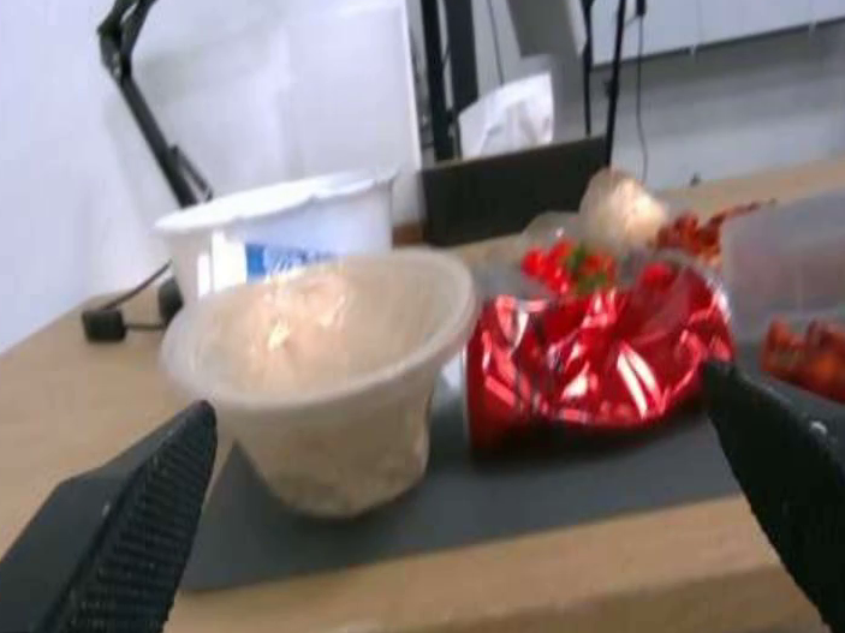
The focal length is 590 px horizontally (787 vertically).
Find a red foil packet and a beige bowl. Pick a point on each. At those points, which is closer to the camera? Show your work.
Red foil packet: pixel (607, 362), depth ≈ 27.2 cm
Beige bowl: pixel (315, 362), depth ≈ 34.2 cm
Compare the depths: 27.2 < 34.2
Closer: red foil packet
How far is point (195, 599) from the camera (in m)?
0.231
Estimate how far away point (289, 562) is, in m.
0.241
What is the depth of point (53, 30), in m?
0.747
